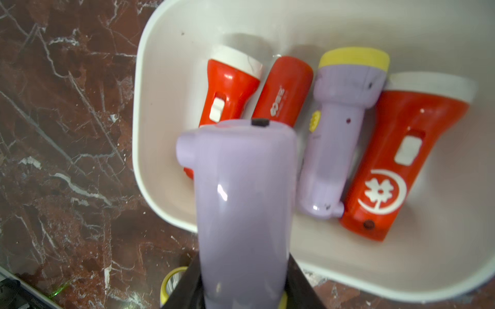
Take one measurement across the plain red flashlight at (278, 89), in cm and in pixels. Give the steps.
True span ≈ 3.4 cm
Endpoints: (264, 84), (304, 100)
Span in pixels = √((304 − 264)² + (100 − 84)²) = 43 px
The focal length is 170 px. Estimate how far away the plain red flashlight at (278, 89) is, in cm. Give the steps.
Distance = focal length × true span ÷ span in pixels = 170 × 3.4 ÷ 43 = 13.4 cm
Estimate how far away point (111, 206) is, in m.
0.250
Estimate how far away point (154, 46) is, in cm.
13.6
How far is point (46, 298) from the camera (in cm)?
32.0
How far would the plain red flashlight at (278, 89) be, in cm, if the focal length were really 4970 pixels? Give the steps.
Distance = focal length × true span ÷ span in pixels = 4970 × 3.4 ÷ 43 = 393.0 cm
